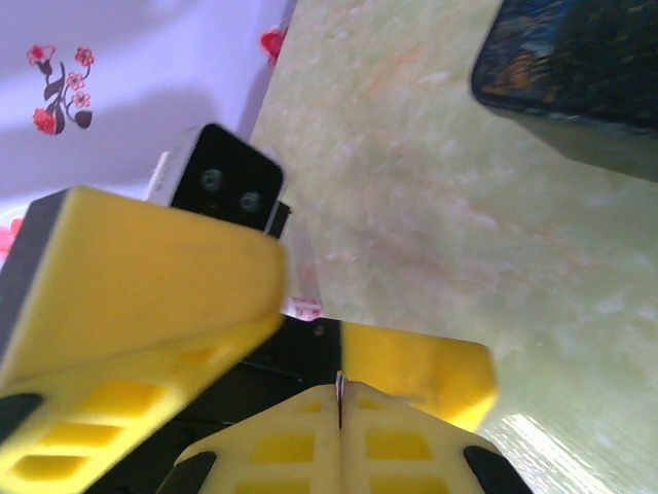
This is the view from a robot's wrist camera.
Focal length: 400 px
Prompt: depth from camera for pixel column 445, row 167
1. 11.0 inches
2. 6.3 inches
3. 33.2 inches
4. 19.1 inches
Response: 1. 11.0 inches

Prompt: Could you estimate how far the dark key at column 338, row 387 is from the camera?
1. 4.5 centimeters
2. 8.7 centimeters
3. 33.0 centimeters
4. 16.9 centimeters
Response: 2. 8.7 centimeters

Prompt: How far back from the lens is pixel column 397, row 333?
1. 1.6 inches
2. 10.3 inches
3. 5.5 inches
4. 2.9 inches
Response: 3. 5.5 inches

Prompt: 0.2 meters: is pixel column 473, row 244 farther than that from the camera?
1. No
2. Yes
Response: 2. Yes

